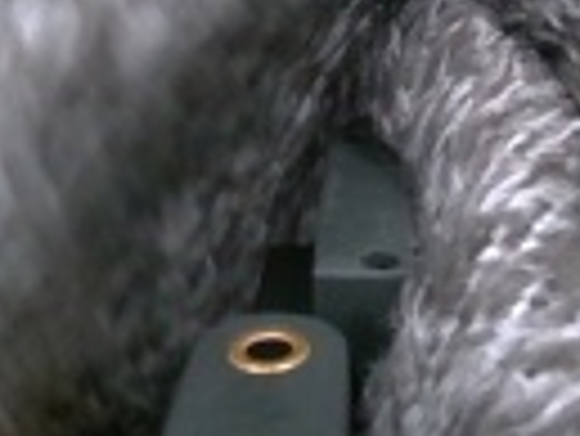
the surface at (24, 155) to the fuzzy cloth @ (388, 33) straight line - 3.4 cm
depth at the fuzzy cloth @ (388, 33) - 9.0 cm
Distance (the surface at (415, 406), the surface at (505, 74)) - 3.2 cm
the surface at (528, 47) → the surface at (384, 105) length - 1.5 cm
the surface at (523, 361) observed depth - 6.8 cm
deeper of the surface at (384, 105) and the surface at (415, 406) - the surface at (384, 105)
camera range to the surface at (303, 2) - 8.2 cm
